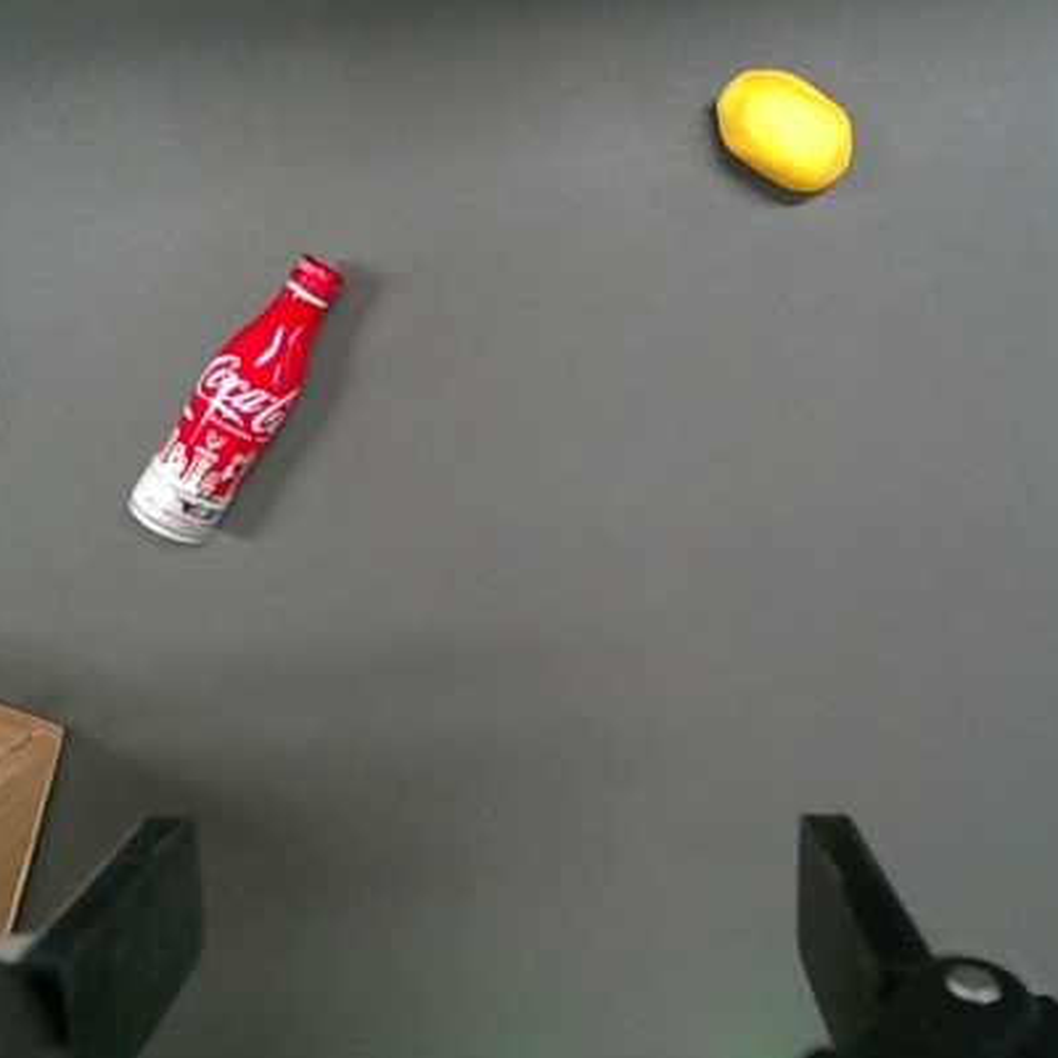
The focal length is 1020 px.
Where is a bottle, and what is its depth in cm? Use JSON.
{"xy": [242, 398], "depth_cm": 59.3}
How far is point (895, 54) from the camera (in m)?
0.597
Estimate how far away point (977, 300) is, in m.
0.619
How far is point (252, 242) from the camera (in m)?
0.624
